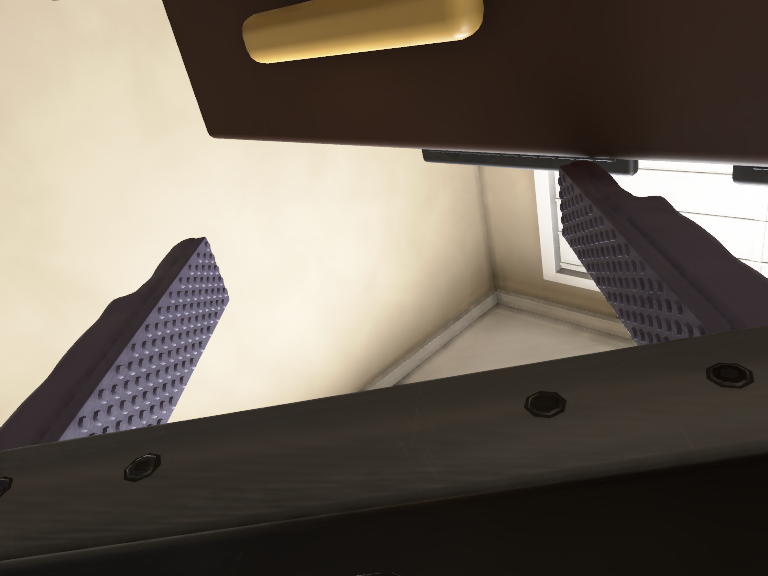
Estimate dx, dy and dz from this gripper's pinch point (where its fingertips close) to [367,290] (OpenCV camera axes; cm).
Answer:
(-8.1, 2.9, 266.1)

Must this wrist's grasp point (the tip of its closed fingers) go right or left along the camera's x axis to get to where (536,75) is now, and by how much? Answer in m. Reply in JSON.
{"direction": "right", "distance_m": 0.039}

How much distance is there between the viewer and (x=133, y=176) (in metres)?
1.975

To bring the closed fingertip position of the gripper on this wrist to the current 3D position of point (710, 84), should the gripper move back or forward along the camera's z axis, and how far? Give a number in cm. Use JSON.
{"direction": "back", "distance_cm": 6.3}

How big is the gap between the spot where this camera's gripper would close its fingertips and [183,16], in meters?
0.156

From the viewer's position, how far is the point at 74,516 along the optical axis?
2.67 inches

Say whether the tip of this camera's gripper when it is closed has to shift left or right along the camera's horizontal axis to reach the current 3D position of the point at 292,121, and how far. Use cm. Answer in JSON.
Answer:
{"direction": "left", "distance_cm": 3.7}

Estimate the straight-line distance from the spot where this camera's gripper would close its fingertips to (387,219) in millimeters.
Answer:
2674

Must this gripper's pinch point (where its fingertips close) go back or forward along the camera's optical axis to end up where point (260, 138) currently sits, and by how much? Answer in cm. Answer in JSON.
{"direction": "forward", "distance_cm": 7.5}

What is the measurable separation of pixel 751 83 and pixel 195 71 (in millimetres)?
234

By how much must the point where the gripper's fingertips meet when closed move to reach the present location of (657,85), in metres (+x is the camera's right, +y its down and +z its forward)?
(0.061, -0.029, -0.055)

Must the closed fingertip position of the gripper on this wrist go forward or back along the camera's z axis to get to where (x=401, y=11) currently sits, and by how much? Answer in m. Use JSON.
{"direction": "back", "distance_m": 0.040}

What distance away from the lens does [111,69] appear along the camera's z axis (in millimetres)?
1860

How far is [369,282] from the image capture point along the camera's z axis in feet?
9.330

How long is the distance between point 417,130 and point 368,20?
0.042 metres

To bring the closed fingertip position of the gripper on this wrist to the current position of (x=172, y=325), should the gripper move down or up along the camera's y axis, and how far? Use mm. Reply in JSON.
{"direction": "down", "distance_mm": 26}

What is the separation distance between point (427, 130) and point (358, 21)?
41 mm

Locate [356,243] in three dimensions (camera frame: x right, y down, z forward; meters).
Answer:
(-0.130, -0.210, 2.733)

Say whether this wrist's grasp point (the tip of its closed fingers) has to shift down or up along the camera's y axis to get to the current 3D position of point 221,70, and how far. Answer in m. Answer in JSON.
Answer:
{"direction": "up", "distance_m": 0.080}

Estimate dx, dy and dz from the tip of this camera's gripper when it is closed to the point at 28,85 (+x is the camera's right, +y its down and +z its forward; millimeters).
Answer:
(-1052, -583, 1531)
